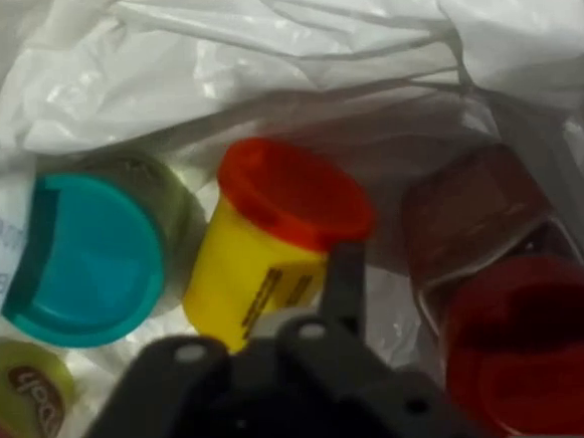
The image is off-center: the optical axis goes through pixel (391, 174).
Output the position of the orange lid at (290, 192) relative to the camera: x, y, z in centimeters, axes x right, y forward, z up. (-3.0, 22.0, -0.5)
